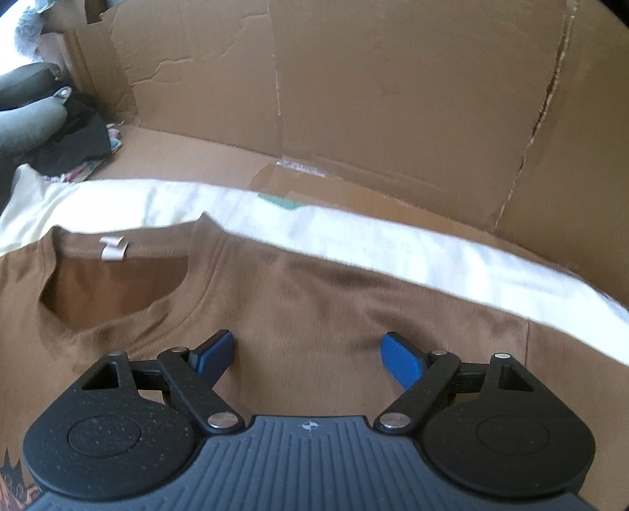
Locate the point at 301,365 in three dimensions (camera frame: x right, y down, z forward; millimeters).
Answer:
(-5, 54, 146)

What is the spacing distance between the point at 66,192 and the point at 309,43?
13.03 inches

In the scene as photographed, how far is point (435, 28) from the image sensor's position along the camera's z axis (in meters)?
0.127

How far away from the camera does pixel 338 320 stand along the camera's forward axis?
160mm

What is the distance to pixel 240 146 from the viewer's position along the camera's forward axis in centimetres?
32.1

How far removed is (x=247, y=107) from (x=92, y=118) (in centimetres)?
33.4

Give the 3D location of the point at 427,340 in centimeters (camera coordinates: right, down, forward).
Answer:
(6.5, 4.3, 14.8)

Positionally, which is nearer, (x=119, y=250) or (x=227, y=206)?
(x=119, y=250)

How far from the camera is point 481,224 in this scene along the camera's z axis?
21.5 cm

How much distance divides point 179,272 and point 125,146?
346 millimetres

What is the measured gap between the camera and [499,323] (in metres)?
0.146

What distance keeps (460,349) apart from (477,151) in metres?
0.137

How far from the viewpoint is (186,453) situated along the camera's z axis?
4.4 cm

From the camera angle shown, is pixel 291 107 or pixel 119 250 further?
pixel 291 107

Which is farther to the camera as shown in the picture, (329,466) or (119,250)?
(119,250)

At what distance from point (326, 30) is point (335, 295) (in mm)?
196

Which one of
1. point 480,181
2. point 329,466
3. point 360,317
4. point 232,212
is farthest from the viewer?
point 232,212

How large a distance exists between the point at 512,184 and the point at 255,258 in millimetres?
192

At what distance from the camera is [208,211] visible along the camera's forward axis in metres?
0.231

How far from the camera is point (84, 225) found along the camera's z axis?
0.741ft

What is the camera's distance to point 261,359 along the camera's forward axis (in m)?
0.149

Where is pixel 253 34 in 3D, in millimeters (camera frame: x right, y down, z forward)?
(-51, -206, 200)

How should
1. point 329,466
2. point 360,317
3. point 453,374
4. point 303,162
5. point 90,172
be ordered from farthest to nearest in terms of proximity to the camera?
point 90,172 → point 303,162 → point 360,317 → point 453,374 → point 329,466
